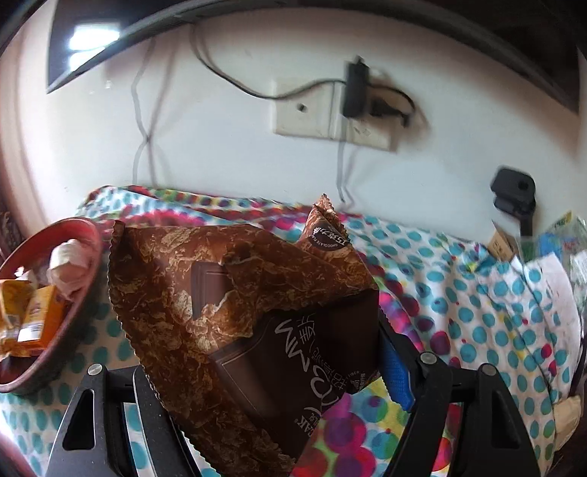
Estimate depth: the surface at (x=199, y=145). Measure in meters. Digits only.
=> 0.353
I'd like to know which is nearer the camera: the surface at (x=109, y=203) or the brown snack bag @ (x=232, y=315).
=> brown snack bag @ (x=232, y=315)
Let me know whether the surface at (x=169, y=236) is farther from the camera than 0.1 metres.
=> No
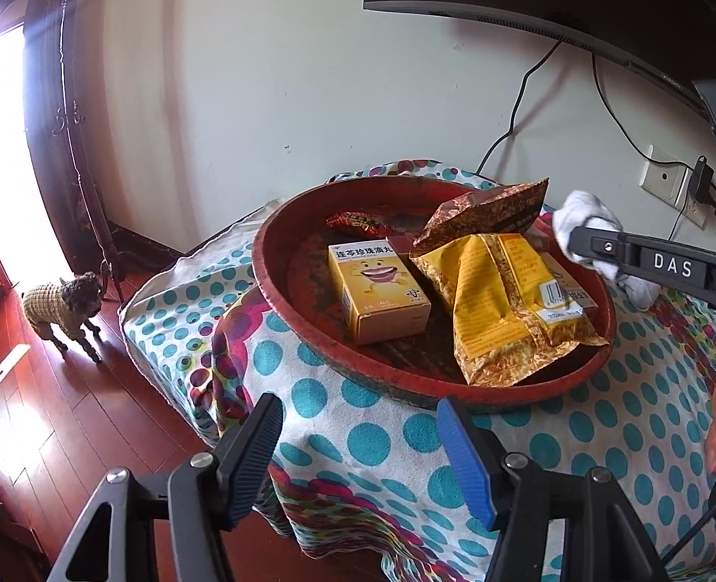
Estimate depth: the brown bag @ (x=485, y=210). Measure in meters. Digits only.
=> 0.216
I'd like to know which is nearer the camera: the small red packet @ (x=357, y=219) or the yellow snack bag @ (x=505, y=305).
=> yellow snack bag
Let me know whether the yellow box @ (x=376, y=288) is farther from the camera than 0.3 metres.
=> No
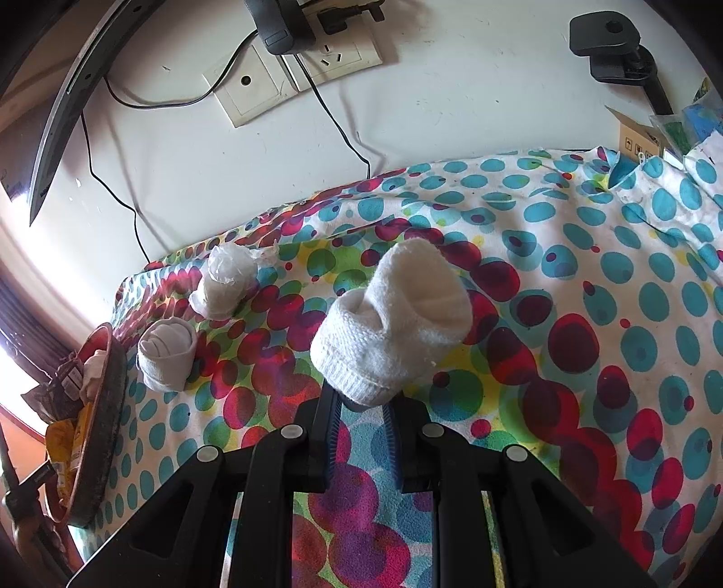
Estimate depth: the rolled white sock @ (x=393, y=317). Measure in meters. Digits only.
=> 0.076
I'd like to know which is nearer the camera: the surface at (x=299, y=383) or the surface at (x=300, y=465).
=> surface at (x=300, y=465)
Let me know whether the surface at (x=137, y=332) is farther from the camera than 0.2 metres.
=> Yes
